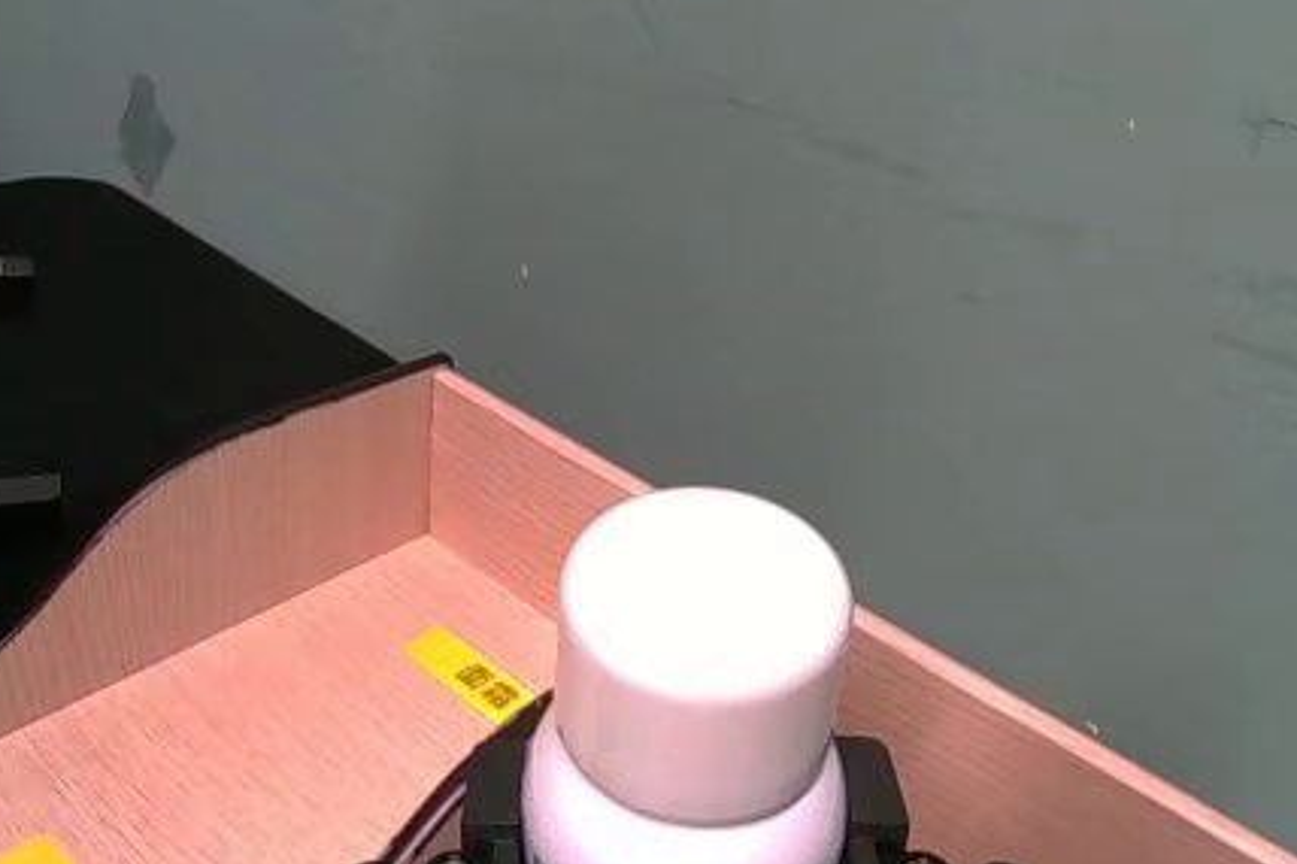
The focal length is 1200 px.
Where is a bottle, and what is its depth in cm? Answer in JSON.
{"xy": [680, 774], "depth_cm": 12.9}
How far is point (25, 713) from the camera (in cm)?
26.5
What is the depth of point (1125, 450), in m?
0.367
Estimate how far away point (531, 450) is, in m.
0.301
